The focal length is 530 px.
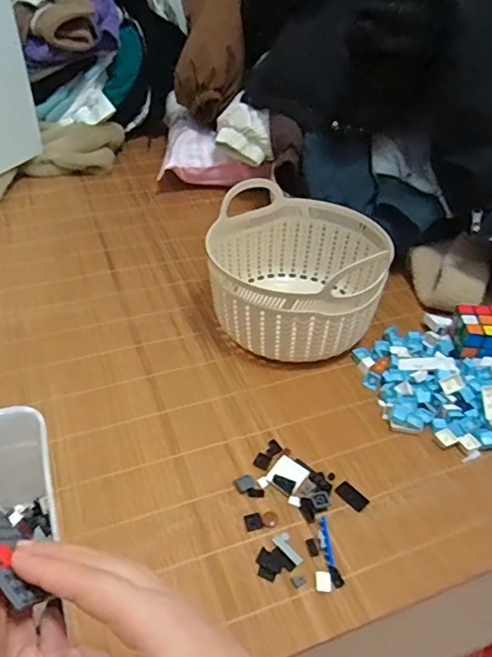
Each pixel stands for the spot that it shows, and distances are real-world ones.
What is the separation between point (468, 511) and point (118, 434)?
0.365m

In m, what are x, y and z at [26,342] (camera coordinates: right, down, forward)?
(-0.280, 0.018, 0.677)

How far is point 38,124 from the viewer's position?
3.384 feet

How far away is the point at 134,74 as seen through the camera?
1095 millimetres

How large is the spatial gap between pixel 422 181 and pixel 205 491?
0.525m

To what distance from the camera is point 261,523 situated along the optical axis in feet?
1.647

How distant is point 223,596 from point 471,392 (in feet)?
1.171

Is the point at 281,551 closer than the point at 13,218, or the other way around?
the point at 281,551

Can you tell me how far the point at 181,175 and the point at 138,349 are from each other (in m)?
0.453

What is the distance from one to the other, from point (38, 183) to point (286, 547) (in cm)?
85.3

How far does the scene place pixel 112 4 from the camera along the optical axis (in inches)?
40.89

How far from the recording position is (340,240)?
0.758 m

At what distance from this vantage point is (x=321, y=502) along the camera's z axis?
517 mm

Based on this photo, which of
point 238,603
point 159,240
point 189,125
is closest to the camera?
point 238,603

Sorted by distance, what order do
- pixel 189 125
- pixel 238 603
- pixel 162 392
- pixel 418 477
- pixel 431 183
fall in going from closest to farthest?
pixel 238 603 < pixel 418 477 < pixel 162 392 < pixel 431 183 < pixel 189 125

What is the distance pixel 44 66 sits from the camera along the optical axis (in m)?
0.974

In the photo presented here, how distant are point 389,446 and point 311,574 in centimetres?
16.9

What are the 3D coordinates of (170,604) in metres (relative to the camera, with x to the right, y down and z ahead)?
(-0.037, 0.135, 0.262)

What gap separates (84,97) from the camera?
103.5 cm

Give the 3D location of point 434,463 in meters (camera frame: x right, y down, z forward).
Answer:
(0.199, 0.142, 0.563)

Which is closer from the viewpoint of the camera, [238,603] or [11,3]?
[238,603]

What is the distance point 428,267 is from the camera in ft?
2.568

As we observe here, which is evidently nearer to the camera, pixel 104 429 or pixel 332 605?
pixel 332 605
